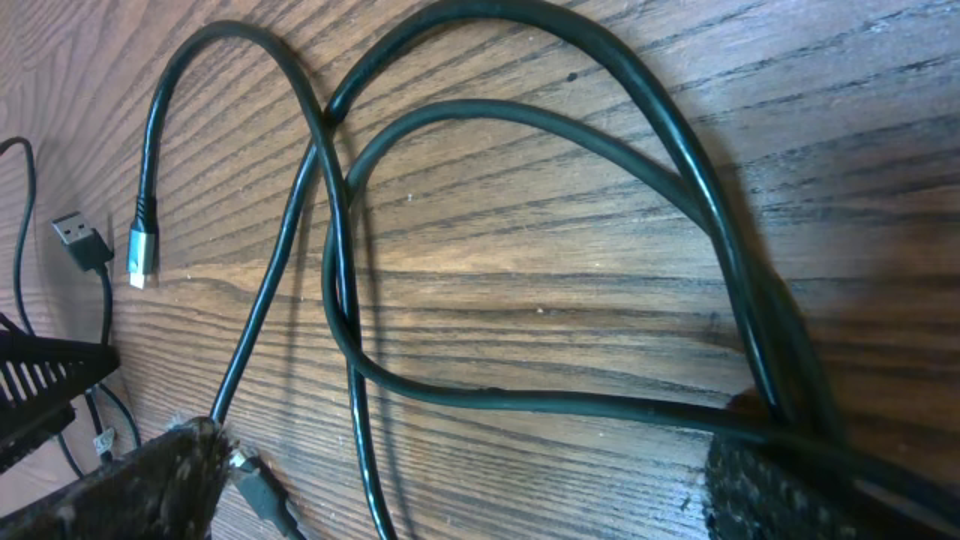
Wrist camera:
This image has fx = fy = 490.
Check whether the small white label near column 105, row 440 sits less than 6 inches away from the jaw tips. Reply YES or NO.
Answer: NO
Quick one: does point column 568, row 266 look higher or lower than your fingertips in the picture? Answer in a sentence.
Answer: In the picture, point column 568, row 266 appears higher than the fingertips.
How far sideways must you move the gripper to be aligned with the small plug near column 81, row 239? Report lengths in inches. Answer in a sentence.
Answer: With respect to the gripper tips, the lateral displacement of the small plug near column 81, row 239 is 8.2 inches left.
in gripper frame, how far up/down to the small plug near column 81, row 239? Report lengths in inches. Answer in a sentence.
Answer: For the arm to point straight at the small plug near column 81, row 239, its up/down shift in the tool frame is 0.8 inches down.
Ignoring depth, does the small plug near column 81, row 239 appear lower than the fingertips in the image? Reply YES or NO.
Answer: NO.
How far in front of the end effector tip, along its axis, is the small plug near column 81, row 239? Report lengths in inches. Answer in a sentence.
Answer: Along the gripper's pointing direction, the small plug near column 81, row 239 lies ahead of the fingertips by 6.4 inches.
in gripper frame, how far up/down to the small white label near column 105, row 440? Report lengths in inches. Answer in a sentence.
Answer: The TCP, moving up or down in the tool frame to center on the small white label near column 105, row 440, needs to go 6.2 inches down.
